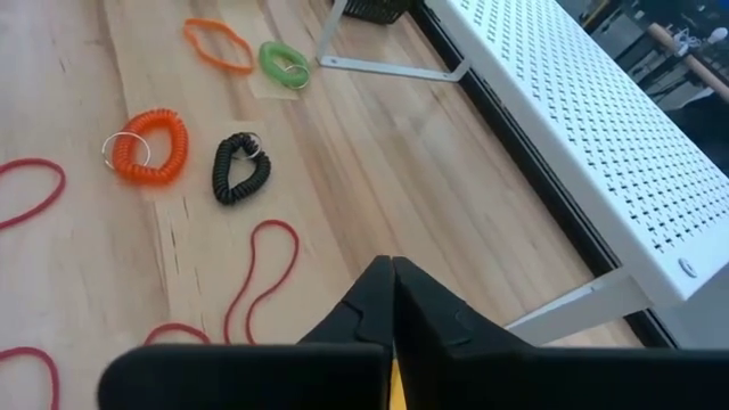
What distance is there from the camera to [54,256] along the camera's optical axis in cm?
18.0

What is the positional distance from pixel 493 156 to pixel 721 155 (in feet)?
9.18

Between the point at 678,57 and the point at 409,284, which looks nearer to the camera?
the point at 409,284

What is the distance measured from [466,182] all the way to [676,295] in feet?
0.74

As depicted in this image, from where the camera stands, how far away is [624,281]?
17.2 centimetres

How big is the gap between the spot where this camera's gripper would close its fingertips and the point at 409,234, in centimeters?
19.0

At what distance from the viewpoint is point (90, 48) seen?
25.9 centimetres

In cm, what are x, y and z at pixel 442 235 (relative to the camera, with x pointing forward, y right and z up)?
(31.3, 6.9, -2.4)

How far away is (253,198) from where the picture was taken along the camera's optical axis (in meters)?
0.25

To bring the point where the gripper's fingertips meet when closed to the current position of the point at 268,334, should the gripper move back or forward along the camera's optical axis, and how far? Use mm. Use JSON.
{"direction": "forward", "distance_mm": 97}

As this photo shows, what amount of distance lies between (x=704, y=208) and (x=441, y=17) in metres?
0.20

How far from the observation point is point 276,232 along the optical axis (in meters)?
0.24

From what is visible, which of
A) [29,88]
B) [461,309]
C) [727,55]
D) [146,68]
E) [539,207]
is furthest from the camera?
[727,55]

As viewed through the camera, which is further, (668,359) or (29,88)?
(29,88)

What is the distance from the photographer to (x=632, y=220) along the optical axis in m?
0.17

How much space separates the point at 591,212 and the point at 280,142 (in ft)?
0.70

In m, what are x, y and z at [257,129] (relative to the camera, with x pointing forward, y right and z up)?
(0.287, -0.080, 0.061)

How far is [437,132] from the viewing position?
15.76 inches

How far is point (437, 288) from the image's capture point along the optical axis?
8.2 centimetres

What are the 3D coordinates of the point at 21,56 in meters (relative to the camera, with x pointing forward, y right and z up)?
(0.231, -0.214, 0.095)

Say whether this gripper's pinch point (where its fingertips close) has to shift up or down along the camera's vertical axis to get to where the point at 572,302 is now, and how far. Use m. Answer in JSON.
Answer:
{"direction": "down", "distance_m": 0.032}

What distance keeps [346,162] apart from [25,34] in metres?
0.23

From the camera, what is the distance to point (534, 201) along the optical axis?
41.2 cm

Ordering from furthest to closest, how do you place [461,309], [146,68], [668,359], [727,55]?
[727,55] → [146,68] → [461,309] → [668,359]

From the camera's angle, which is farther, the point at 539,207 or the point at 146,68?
the point at 539,207

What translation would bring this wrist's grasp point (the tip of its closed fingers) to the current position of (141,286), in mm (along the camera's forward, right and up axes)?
(81, -124, -23)

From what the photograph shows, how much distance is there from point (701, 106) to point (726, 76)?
0.37m
